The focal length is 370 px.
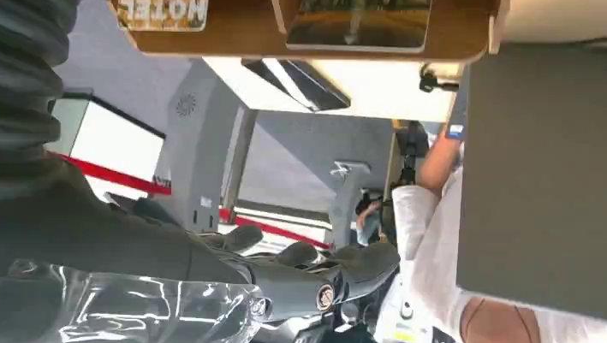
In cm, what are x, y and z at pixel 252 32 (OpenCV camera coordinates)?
(-2.6, -7.3, 19.2)

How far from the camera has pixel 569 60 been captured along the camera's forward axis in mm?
321

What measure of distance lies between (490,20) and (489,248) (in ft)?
0.499

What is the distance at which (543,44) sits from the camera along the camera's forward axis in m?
0.338

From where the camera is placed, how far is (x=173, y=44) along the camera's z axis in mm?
201

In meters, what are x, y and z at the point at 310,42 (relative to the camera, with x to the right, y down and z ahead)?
(0.003, -0.049, 0.140)

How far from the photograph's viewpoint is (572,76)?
311 mm

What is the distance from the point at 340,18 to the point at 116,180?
1.434 meters

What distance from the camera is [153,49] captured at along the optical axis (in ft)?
0.665

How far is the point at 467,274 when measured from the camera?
0.237m

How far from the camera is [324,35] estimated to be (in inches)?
5.55

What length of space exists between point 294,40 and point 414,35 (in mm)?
45

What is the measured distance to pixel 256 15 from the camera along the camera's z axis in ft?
0.645

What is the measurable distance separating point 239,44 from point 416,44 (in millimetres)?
98

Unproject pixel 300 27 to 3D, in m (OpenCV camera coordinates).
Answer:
(-0.001, -0.057, 0.146)

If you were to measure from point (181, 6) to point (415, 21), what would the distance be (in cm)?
11.0

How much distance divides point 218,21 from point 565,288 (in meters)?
0.257

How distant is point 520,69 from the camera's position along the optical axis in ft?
1.068
